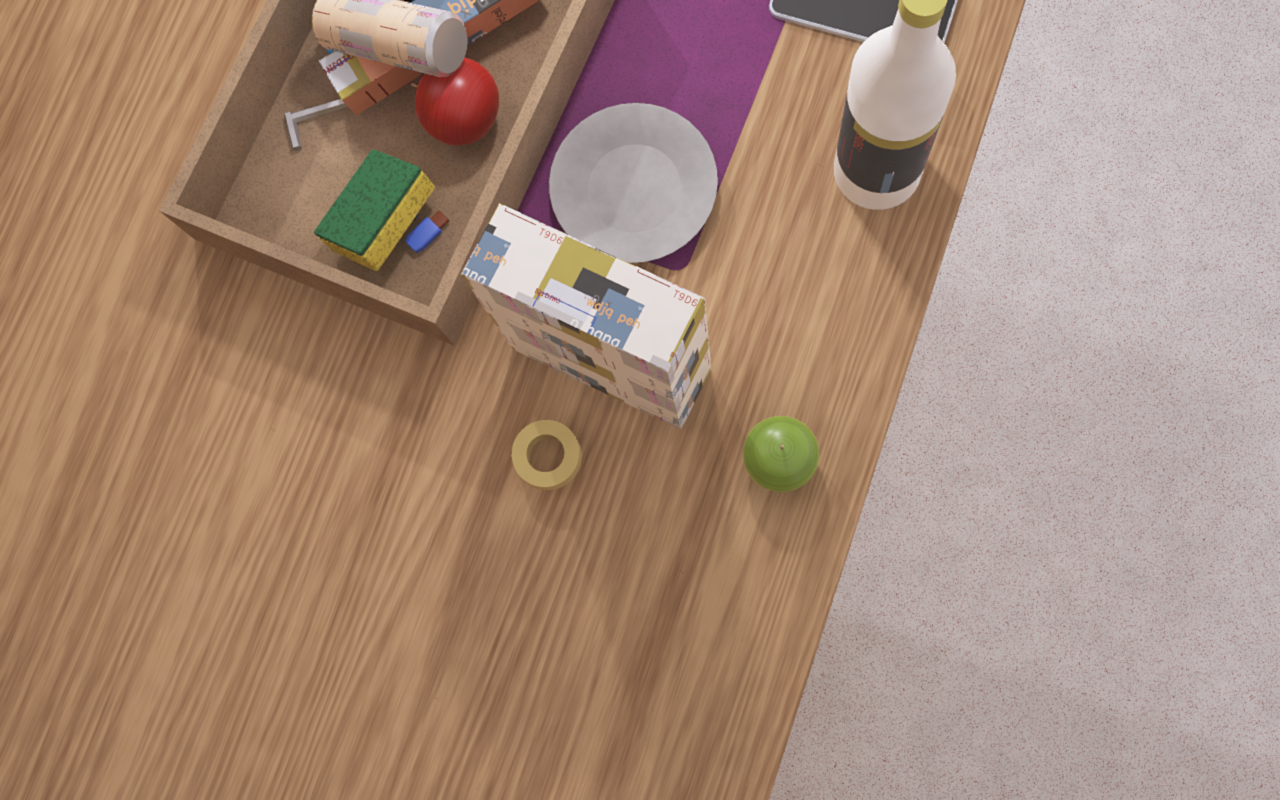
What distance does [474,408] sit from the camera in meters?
1.139

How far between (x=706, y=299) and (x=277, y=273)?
0.381m

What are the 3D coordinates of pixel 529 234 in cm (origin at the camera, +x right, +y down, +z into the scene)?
(-7.8, -11.7, 93.6)

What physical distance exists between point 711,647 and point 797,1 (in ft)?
1.879

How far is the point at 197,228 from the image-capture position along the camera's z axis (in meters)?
1.120

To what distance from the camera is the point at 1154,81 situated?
193.5 centimetres

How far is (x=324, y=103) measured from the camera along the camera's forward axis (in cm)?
120.3

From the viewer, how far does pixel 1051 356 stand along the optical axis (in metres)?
1.864

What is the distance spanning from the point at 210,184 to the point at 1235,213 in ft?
4.673

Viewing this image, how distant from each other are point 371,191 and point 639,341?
1.145 feet

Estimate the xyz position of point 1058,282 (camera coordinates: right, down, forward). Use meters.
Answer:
(0.594, -0.167, 1.885)

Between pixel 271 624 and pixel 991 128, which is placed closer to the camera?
pixel 271 624

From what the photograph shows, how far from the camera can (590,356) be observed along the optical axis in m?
0.996

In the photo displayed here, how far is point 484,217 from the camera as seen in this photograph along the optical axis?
1.093 meters

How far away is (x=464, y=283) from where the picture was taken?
1.110 metres

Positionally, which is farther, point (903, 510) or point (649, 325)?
point (903, 510)

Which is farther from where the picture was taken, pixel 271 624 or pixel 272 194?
pixel 272 194
